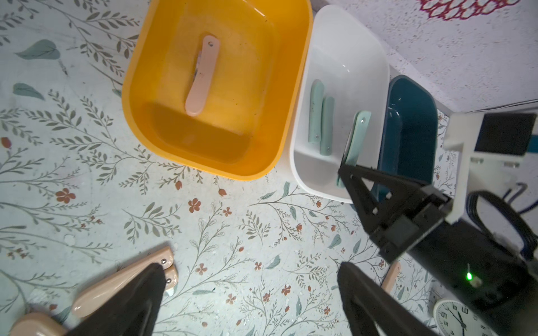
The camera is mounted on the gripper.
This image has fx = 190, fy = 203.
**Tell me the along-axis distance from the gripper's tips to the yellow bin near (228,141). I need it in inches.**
Along the gripper's pointing direction, the yellow bin lies ahead of the fingertips by 7.2 in.

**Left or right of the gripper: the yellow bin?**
The lateral correction needed for the yellow bin is to the left.

